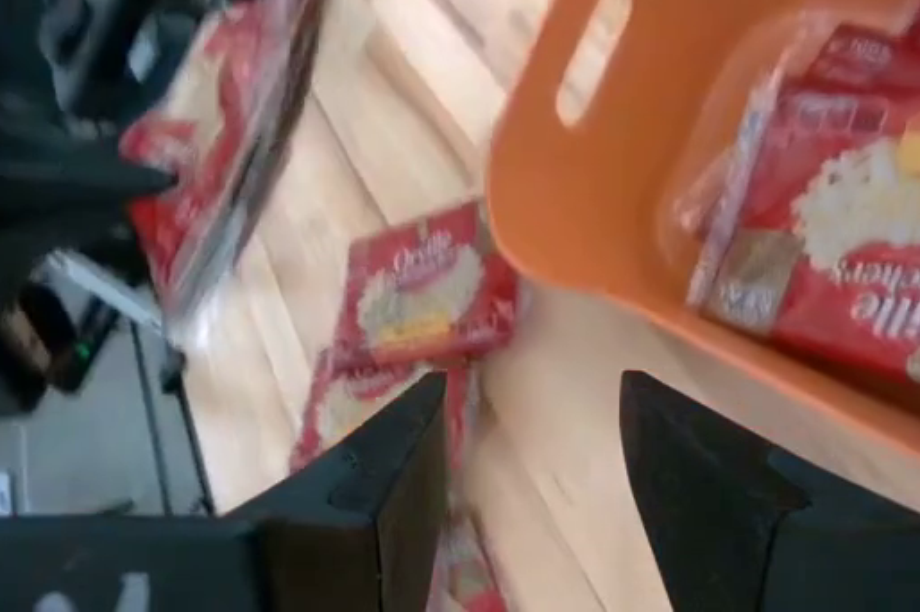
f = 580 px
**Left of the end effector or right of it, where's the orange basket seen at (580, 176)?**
right

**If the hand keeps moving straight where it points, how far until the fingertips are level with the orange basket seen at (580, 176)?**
167 millimetres

